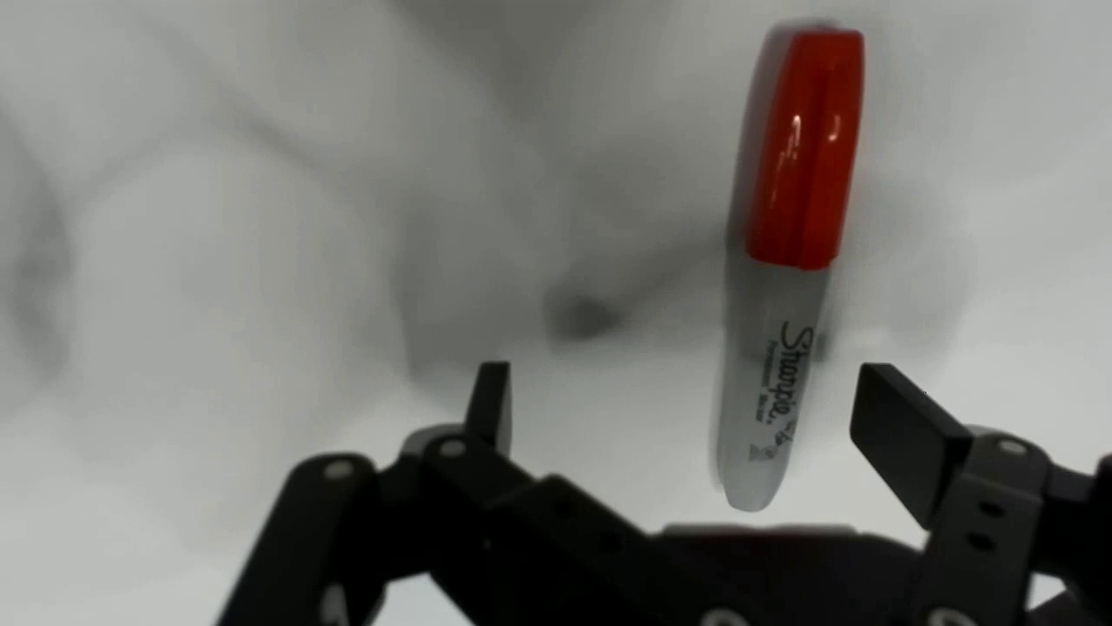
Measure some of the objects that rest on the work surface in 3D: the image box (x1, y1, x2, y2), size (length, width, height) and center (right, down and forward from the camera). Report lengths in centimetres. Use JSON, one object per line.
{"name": "red sharpie marker", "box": [718, 30, 864, 511], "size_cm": [12.9, 2.0, 2.0], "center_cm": [5.5, -0.2, 16.3]}

